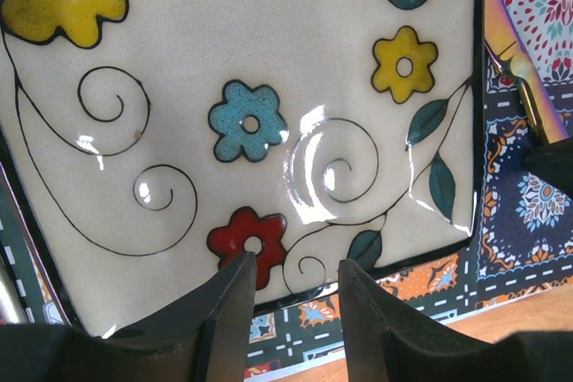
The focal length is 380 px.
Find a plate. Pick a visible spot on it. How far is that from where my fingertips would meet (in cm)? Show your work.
Where the fingertips would meet: at (294, 263), depth ≈ 14.9 cm
Plate: at (225, 128), depth ≈ 16.8 cm
Forward = object depth - fingertip depth = 16.8 - 14.9 = 1.9 cm
Right of the fingertips ≈ -3.0 cm
Down from the fingertips ≈ -5.7 cm
Straight-line distance = √(forward² + right² + down²) = √(1.9² + (-3.0)² + (-5.7)²) = 6.7 cm
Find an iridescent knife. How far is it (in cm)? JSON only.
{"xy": [512, 62], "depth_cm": 20.7}
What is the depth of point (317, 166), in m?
0.185
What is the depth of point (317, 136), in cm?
18.1
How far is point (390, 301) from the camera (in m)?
0.096
